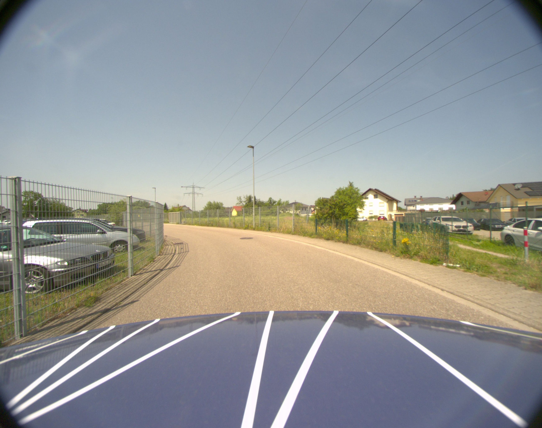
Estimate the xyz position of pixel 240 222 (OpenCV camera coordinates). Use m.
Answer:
(-3.18, 0.62, 19.51)

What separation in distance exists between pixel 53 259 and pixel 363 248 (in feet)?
28.5

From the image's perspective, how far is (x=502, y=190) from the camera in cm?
3472

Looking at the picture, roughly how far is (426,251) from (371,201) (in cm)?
6686

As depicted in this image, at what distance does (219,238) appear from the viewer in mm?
13374

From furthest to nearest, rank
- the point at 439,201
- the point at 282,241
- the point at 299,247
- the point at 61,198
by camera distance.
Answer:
1. the point at 439,201
2. the point at 282,241
3. the point at 299,247
4. the point at 61,198

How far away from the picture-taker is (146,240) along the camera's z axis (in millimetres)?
6190

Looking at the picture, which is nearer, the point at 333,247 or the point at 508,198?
the point at 333,247

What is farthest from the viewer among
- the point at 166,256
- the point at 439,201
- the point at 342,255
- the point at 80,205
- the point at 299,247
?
the point at 439,201

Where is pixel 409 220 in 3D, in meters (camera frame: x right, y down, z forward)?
(23.53, 0.80, 32.58)

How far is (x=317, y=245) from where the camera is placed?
9441 millimetres

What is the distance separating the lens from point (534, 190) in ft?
103

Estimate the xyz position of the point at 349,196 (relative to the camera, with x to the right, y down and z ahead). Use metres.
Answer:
(14.62, -3.71, 35.82)

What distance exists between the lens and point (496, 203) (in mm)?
36353

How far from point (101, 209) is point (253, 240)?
8359mm

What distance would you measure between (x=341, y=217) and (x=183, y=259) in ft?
70.7

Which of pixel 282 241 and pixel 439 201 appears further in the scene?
pixel 439 201

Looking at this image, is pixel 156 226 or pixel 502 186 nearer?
pixel 156 226

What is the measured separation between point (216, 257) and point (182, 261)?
4.15 ft

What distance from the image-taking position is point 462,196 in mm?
58327

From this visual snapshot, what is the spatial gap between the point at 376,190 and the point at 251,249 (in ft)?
231

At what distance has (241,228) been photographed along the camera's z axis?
748 inches

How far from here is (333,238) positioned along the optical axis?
381 inches
